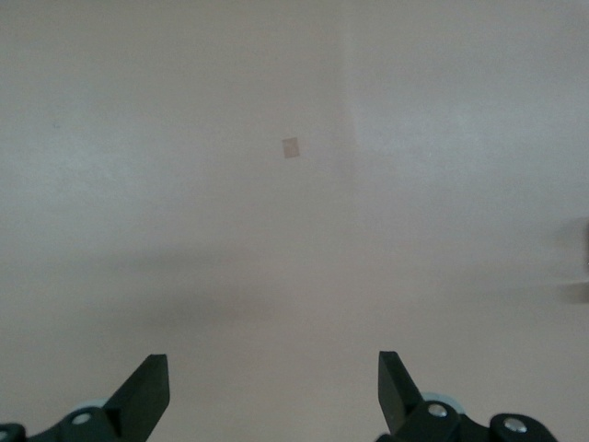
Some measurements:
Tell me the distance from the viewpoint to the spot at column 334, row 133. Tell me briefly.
55.4 cm or so.
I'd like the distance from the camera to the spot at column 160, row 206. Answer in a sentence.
Its depth is about 56.8 cm.
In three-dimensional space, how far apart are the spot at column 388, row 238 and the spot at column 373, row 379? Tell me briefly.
Around 23.8 cm, point to point.
